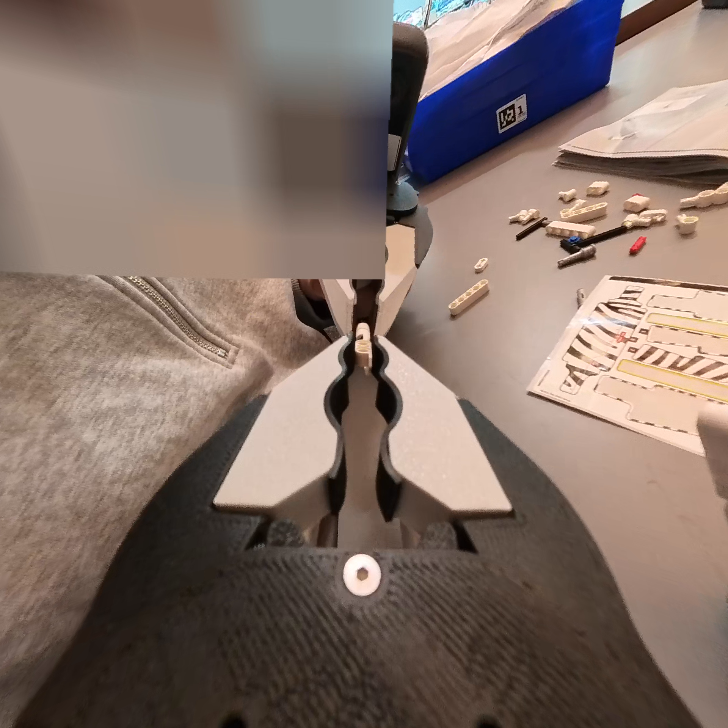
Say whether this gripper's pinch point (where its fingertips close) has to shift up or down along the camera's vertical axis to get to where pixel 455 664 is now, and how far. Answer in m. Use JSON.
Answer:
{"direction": "down", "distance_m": 0.055}

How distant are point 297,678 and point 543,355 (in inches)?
7.93

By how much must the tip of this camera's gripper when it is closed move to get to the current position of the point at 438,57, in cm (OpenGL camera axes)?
(10.1, 40.2, -26.3)

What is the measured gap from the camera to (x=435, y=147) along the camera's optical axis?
44.7cm

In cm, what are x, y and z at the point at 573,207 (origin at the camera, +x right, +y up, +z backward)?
(18.5, 13.8, -27.0)

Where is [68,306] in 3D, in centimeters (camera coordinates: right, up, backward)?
(-14.8, 2.9, -15.3)

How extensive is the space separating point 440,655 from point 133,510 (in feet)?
0.525

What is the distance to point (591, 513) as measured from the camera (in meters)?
0.132

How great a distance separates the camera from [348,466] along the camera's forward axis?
0.204 m

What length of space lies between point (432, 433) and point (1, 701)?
0.562 ft

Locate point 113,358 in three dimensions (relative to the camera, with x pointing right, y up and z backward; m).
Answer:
(-0.135, 0.003, -0.164)

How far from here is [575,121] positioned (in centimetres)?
39.5

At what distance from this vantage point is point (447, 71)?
41.6 cm

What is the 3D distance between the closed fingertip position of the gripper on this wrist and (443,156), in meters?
0.442

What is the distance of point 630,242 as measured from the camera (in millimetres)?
221

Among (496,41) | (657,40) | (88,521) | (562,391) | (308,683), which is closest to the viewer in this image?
(308,683)

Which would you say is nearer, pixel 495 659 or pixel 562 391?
pixel 495 659

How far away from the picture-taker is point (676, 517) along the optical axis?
0.120 m

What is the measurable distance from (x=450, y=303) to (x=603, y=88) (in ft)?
1.465

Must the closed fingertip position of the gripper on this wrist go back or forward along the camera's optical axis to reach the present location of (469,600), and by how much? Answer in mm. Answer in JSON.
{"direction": "back", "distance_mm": 106}

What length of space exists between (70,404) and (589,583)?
0.641 ft

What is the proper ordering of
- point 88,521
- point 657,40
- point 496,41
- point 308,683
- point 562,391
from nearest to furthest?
point 308,683
point 88,521
point 562,391
point 496,41
point 657,40

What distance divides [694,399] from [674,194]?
190 mm

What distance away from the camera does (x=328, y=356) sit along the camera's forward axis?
0.372ft

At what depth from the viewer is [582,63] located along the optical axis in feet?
1.310

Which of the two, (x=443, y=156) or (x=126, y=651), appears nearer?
(x=126, y=651)

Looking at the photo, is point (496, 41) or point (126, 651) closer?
point (126, 651)
